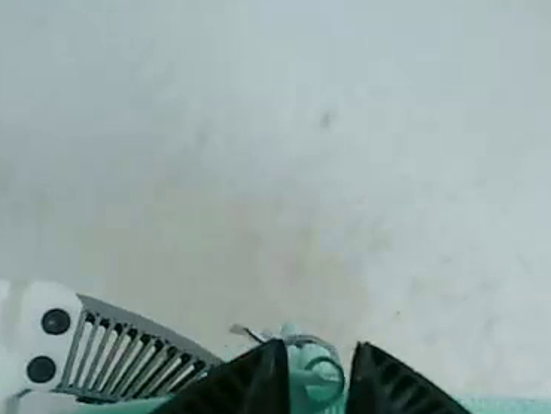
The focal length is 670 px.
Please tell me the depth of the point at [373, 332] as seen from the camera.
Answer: 34.5 cm
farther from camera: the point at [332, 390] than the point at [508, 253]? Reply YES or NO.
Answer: NO
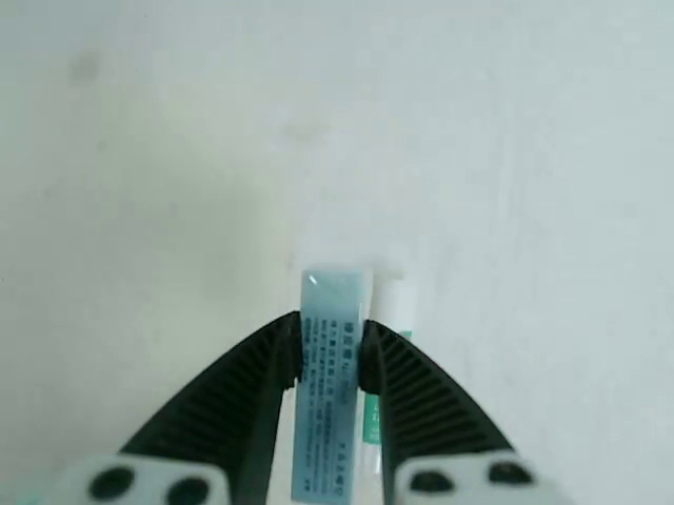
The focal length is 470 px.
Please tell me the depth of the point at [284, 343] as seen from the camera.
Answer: 12.1 cm
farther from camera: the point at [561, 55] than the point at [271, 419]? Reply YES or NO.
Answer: YES
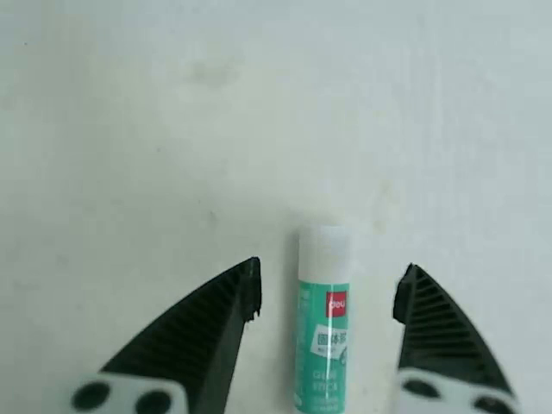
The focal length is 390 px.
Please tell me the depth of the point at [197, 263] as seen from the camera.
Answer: 16.1 cm
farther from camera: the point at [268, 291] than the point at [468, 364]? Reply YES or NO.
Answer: YES
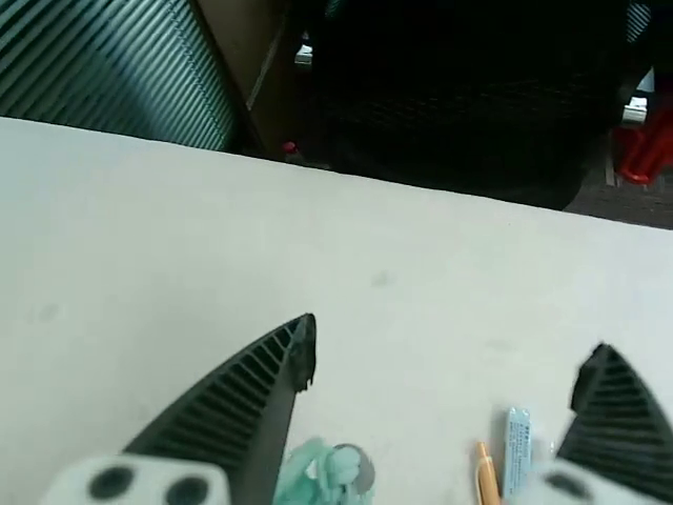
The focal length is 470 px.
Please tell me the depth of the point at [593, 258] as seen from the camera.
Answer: 39.1 cm
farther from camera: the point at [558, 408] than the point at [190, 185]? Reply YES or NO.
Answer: NO
